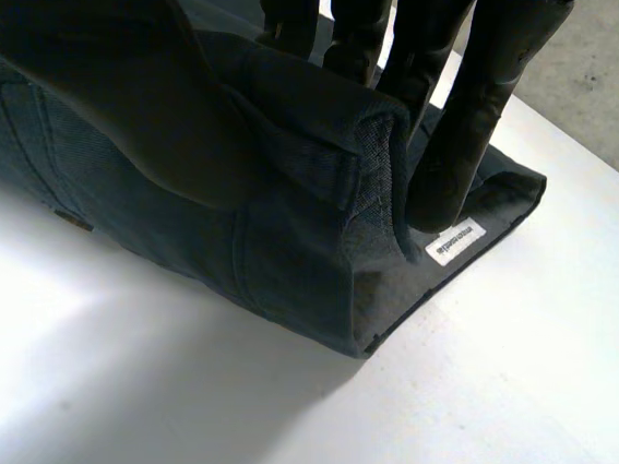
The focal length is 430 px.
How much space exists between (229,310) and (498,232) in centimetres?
23.5

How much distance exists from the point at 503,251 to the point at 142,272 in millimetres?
258

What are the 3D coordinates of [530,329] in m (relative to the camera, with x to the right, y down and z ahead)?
(0.140, 0.062, 0.276)

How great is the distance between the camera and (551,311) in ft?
0.980

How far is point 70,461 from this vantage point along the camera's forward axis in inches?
5.41

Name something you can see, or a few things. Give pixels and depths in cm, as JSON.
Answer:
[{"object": "white label", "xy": [455, 244], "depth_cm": 31.1}]

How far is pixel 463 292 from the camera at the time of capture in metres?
0.275

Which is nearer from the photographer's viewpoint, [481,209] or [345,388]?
[345,388]

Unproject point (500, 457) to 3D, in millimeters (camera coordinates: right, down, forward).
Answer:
(90, 106, 206)

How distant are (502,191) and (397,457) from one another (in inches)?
10.20

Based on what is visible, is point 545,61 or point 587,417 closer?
point 587,417

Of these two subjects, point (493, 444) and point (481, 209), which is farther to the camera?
point (481, 209)

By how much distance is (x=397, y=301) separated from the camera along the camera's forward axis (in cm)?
24.6

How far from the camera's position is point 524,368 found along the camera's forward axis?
0.821 ft

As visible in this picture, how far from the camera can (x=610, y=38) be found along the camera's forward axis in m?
0.585

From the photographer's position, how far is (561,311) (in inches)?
11.96

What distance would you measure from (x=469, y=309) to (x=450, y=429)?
0.083 m

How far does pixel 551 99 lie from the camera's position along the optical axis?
65.2 centimetres
